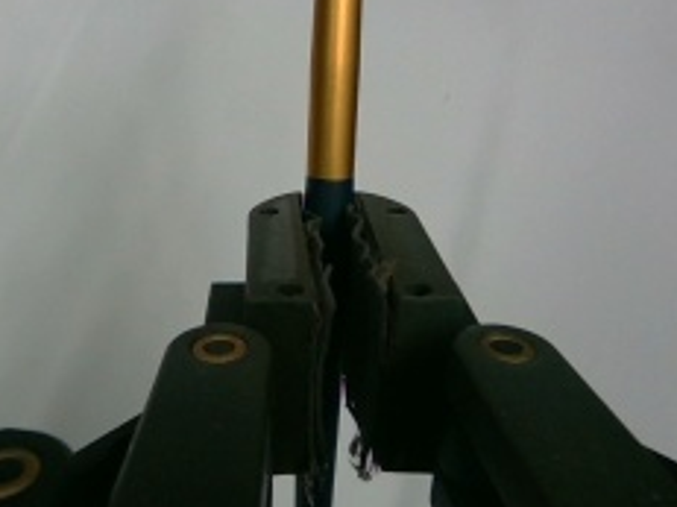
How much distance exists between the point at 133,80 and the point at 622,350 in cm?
20.5

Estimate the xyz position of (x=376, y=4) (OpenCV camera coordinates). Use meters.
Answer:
(0.015, -0.103, 0.263)

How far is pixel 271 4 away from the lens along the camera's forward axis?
0.837 feet

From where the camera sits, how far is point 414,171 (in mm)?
244

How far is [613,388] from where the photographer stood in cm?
23.4

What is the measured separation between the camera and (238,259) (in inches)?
8.87

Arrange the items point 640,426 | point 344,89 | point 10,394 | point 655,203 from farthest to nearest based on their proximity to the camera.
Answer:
1. point 655,203
2. point 640,426
3. point 10,394
4. point 344,89

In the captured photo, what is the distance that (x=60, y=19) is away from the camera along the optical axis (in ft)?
0.786

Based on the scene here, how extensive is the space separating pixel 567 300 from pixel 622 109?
85mm

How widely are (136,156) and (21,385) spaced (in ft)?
0.293

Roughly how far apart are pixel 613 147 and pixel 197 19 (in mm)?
172

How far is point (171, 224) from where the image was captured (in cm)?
22.4

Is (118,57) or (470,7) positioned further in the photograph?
(470,7)

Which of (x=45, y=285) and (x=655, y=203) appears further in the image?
(x=655, y=203)

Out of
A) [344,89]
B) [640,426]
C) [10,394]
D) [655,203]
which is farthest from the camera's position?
[655,203]

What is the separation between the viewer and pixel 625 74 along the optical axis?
27.1 centimetres

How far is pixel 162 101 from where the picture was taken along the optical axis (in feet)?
0.776

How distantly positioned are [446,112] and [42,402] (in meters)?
0.182

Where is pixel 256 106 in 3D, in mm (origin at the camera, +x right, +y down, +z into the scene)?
(-32, -56, 242)

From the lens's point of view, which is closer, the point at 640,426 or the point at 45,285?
the point at 45,285

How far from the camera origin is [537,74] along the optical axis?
26.5cm

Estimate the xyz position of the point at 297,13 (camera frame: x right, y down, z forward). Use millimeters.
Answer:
(-17, -98, 256)

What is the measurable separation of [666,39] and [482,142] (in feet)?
0.321
